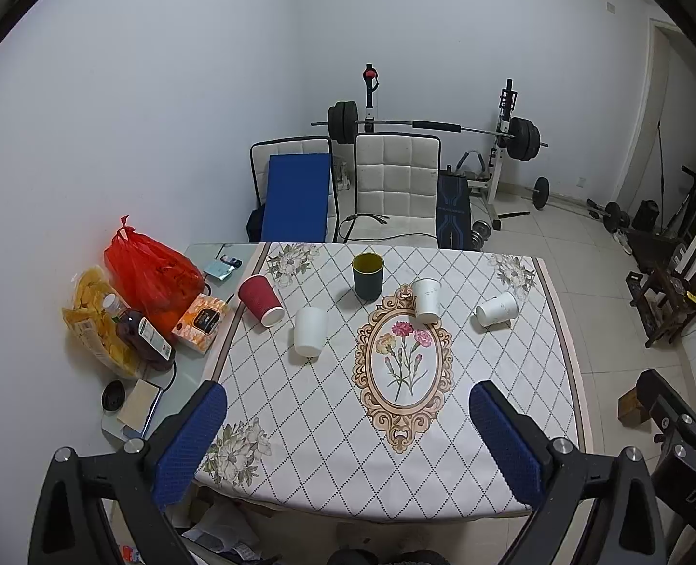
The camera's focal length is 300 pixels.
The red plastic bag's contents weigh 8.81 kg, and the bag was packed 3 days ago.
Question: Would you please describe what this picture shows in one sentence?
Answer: Several cups sit on a table with a diamond-patterned, floral cloth, with bags and other items on a side table to the left and chairs and weightlifting equipment behind.

Question: Less than 51 in from the camera: is that where the dark cup near <367, 275> is? Return JSON.
Answer: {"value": true}

Question: How far does the red cup near <259, 299> lie from the point of view of this shot, in inches? Return JSON.
Answer: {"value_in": 26.6}

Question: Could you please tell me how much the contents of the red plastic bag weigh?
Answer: The contents of the red plastic bag weigh 8.81 kg.

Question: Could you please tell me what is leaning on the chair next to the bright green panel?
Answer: The panel on the chair is actually blue rather than green, and beside it is another chair with a white padded back.

Question: farther from camera: the white cup near <310, 330> than the spot at pixel <312, 110>? Return JSON.
Answer: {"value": false}

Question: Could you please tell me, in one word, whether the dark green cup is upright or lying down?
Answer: Upright

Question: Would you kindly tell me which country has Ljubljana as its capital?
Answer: Ljubljana is the capital of Slovenia.

Question: How far is the tipped cup near <498, 309> from me, looking through this camera, in inches? Return JSON.
Answer: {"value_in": 24.6}

